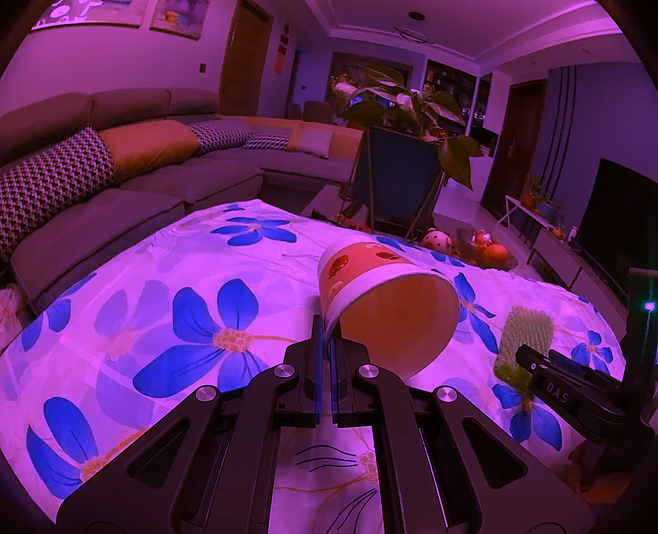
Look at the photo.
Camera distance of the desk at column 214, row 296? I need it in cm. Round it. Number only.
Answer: 16
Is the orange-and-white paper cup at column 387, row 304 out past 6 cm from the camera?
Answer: yes
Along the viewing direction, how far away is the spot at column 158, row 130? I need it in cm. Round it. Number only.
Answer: 99
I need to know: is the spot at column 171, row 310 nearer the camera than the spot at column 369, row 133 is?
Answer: yes
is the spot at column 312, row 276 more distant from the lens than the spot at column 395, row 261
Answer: yes
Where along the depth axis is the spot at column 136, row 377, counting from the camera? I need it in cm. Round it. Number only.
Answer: 9
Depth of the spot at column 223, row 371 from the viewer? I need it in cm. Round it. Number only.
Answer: 11
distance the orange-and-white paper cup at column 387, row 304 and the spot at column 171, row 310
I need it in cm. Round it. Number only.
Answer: 13
